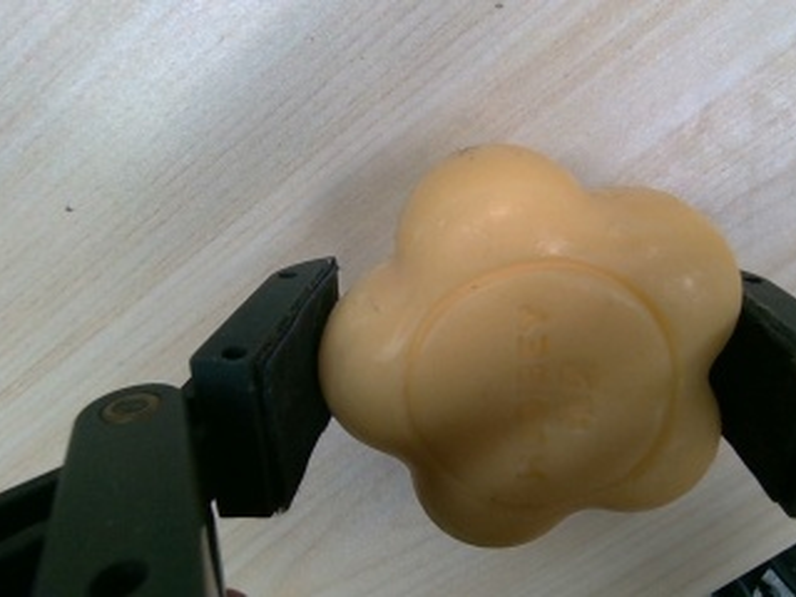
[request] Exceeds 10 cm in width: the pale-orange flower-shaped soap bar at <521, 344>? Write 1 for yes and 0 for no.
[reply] 0
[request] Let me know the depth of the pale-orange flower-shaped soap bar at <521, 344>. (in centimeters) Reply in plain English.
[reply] It's about 7.3 cm away.
